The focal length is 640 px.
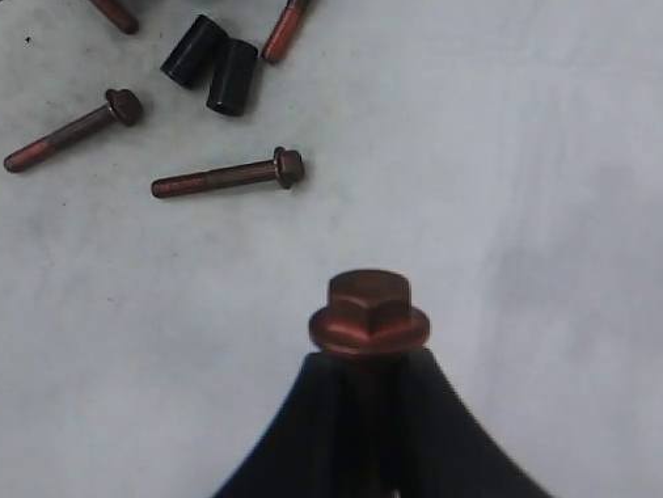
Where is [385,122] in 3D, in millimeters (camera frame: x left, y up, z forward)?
(-26, 60, 298)

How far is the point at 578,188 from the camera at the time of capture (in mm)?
277

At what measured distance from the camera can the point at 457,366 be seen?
27.9 cm

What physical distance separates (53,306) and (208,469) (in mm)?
108

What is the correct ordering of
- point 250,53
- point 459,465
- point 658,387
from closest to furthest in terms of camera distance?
1. point 459,465
2. point 658,387
3. point 250,53

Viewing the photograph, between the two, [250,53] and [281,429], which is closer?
[281,429]

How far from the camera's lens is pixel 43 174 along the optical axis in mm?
328

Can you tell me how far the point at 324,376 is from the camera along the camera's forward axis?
10.5cm

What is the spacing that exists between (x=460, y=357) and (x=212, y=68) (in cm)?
18.1

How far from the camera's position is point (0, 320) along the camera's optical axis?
0.32 m

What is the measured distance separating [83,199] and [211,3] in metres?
0.12

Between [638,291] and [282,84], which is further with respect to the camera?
[282,84]

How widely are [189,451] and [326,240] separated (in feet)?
0.36

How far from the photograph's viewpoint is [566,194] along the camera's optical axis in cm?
27.8

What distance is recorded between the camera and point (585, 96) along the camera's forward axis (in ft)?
0.92

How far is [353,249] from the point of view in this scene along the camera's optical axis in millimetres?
294

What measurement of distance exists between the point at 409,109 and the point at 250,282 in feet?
0.36

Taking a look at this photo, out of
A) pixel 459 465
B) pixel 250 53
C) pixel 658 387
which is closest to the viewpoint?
pixel 459 465

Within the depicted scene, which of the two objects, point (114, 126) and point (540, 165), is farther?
point (114, 126)

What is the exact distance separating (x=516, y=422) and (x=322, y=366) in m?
0.19

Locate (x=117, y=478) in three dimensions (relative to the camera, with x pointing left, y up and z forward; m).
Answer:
(0.095, -0.102, 0.302)

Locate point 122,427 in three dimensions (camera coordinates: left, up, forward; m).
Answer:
(0.094, -0.080, 0.305)

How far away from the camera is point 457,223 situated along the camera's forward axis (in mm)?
286
